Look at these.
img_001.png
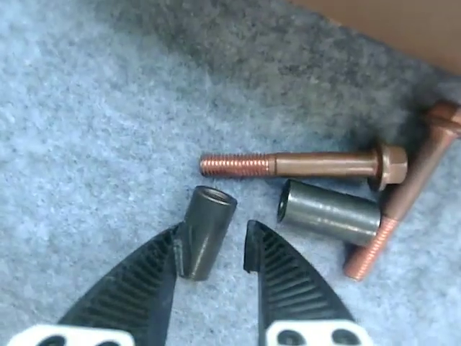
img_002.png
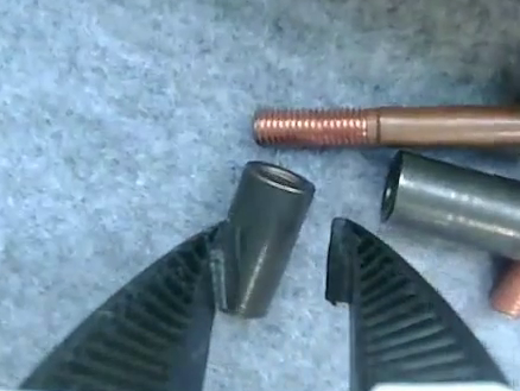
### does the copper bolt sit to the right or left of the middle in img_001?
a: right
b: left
a

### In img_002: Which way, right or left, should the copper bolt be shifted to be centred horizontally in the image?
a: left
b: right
a

